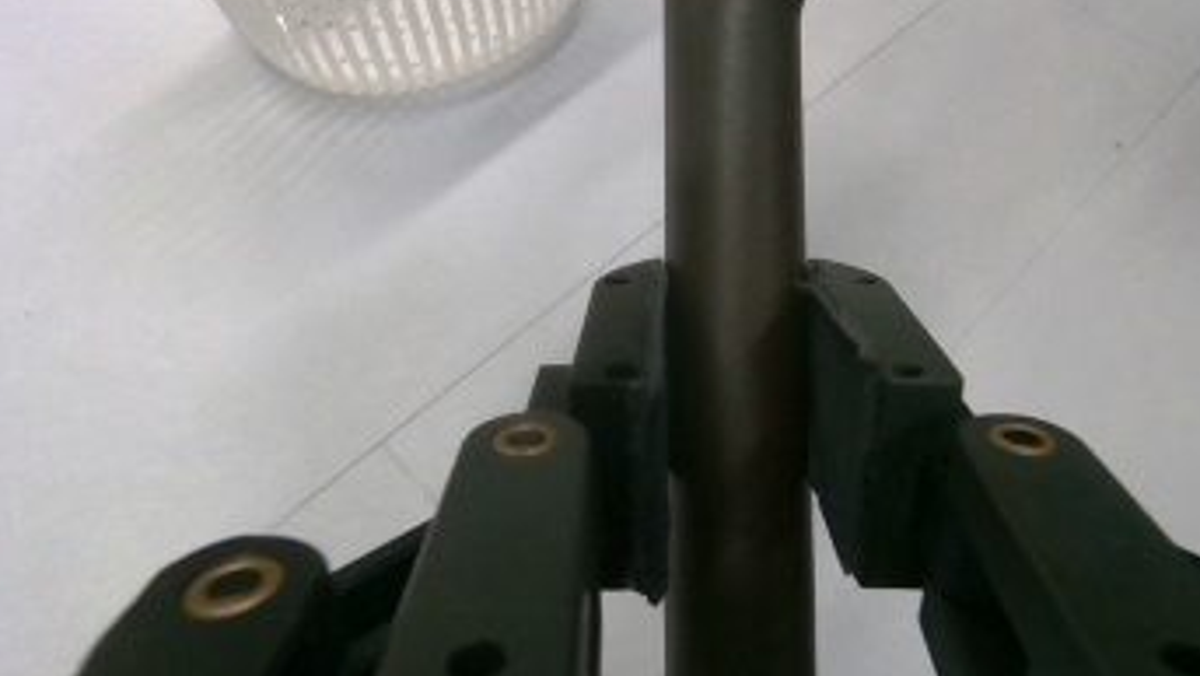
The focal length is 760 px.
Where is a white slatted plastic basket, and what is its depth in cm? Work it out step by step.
Location: (358, 36)
Edge pixels: (246, 36), (540, 36)
Size in pixels = 540 - 246 = 294 px
Actual size ≈ 9.0 cm
Distance from the camera = focal length · actual size / size in pixels = 760 · 9.0 / 294 = 23.3 cm
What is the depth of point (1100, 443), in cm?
20.8
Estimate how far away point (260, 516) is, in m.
0.186
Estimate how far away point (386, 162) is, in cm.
23.8
